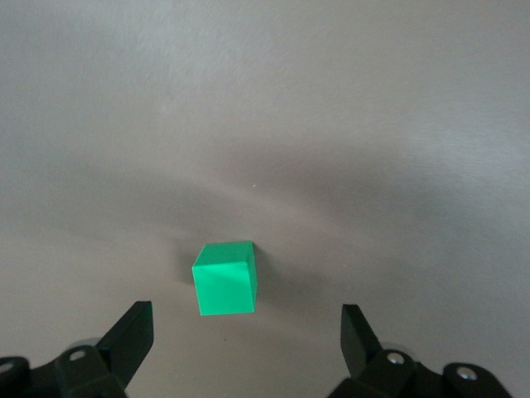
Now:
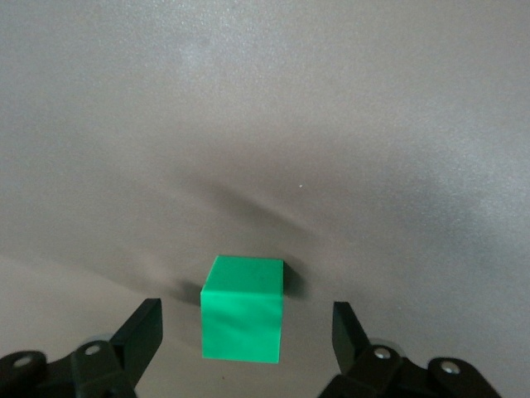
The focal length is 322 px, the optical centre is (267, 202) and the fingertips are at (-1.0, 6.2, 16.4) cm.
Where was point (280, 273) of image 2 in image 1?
[250, 249]
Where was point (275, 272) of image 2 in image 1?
[245, 249]
